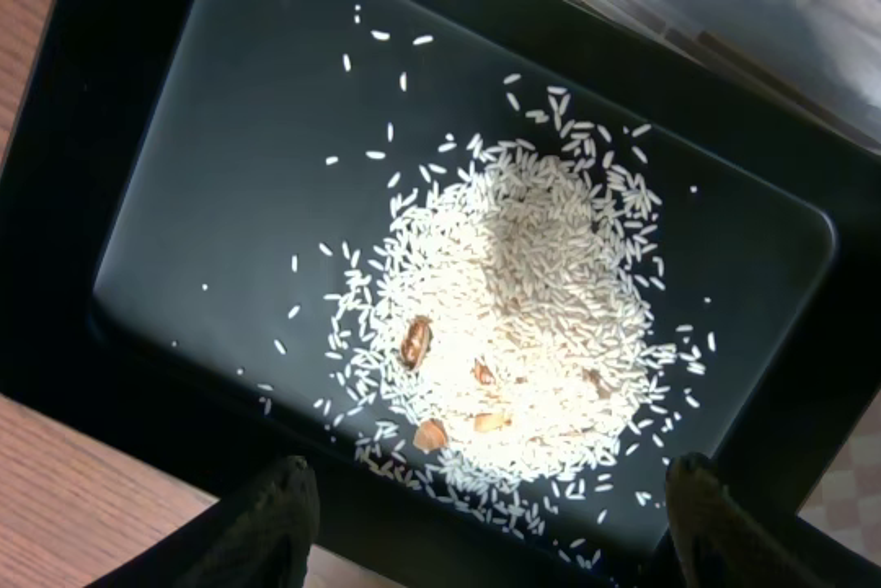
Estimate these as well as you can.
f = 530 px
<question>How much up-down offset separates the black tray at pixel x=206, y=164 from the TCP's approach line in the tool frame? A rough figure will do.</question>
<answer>It's 1 inch up.</answer>
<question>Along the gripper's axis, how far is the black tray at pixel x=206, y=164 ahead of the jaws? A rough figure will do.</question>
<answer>Approx. 5 inches.</answer>
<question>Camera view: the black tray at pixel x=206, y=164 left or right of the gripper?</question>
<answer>Left for the black tray at pixel x=206, y=164.</answer>
